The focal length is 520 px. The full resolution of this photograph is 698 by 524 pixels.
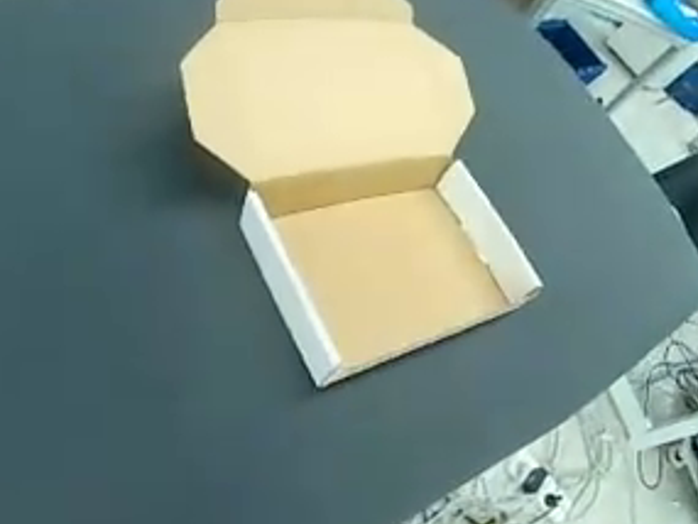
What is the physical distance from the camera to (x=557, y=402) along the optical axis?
407mm

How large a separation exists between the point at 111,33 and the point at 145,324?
1.109 ft

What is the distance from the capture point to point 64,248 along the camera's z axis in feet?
1.084

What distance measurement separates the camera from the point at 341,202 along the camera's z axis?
43.0cm

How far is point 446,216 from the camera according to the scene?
0.469m

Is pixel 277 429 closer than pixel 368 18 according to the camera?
Yes

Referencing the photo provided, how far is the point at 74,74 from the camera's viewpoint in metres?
0.418

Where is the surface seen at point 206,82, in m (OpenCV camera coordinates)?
(-0.102, -0.134, 0.348)

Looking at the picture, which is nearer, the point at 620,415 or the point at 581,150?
the point at 581,150

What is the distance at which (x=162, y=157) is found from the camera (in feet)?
1.304

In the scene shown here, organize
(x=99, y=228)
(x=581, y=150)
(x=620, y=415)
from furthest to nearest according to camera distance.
(x=620, y=415) > (x=581, y=150) > (x=99, y=228)

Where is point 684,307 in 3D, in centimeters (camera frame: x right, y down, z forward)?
(42.8, 3.7, 56.4)

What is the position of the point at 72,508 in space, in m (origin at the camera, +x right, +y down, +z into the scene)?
(-0.168, 0.132, 0.247)

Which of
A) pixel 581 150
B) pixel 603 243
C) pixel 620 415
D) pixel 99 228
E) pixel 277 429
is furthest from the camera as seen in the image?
pixel 620 415

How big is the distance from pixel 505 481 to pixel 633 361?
818 mm

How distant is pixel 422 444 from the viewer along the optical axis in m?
0.344

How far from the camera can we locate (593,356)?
17.80 inches

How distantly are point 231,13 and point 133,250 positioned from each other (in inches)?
7.66

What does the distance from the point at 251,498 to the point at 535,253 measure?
1.164 ft

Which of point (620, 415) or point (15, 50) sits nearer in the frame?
point (15, 50)

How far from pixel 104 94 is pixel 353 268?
0.916ft

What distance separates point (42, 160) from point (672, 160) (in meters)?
3.151

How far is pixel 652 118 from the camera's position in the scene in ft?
9.257
